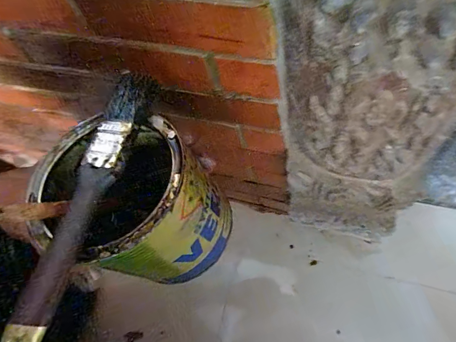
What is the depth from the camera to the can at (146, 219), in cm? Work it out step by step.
Edges: (26, 199), (227, 199)
Physical size across the line of sight ≈ 15.0 cm
Size in the image = 227 - 26 = 201 px
Focal length ≈ 320 px
Distance from the camera = focal length × physical size / size in the image = 320 × 15.0 / 201 = 23.9 cm
